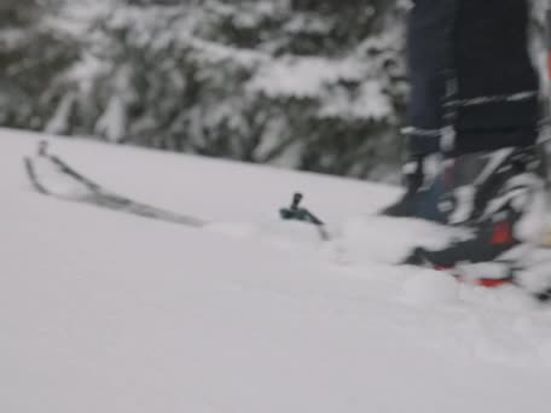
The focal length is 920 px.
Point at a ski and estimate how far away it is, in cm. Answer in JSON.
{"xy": [91, 190], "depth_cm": 187.2}
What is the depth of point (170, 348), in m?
1.136
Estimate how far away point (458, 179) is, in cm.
148.3
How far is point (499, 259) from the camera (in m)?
1.421
